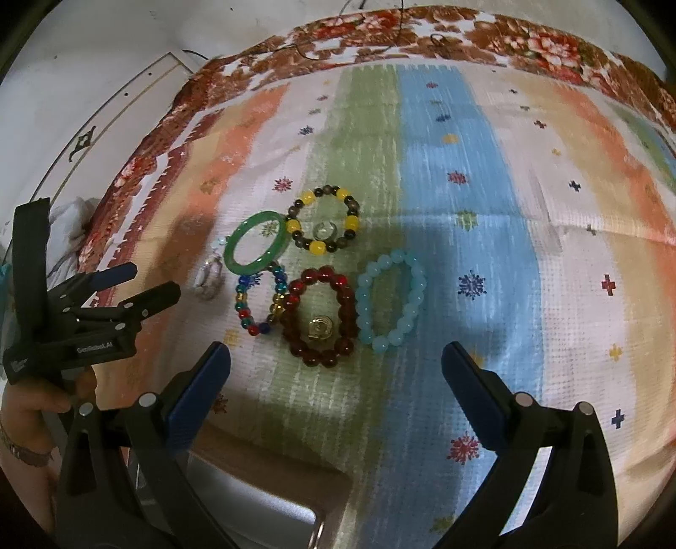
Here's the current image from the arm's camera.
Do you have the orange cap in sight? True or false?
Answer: False
Locate the striped cloth with one point.
Answer: <486, 237>
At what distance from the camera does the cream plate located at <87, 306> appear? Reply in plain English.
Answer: I can't see the cream plate here.
